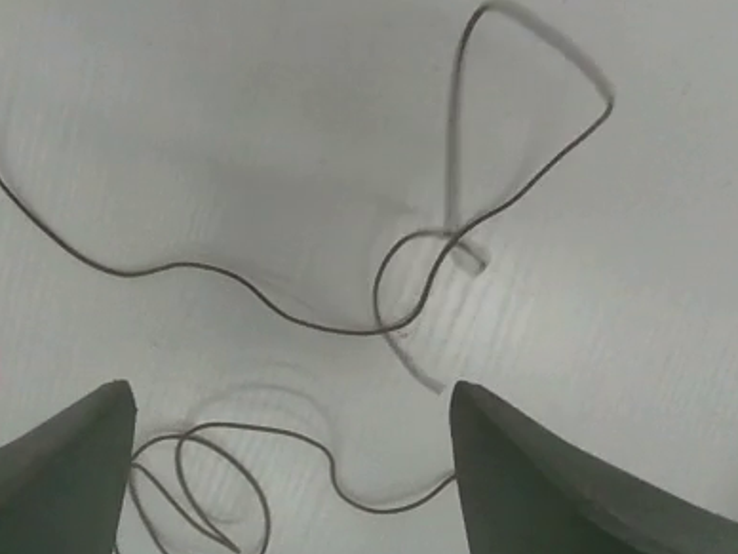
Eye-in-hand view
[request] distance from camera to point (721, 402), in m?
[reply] About 0.320 m from the camera.
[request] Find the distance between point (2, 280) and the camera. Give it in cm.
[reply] Around 28.7 cm.
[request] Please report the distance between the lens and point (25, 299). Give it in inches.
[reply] 11.4 in or so.
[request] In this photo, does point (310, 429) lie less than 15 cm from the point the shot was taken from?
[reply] no
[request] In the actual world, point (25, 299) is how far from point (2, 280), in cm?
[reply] Around 1.2 cm.
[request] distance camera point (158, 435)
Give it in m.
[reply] Close to 0.300 m.
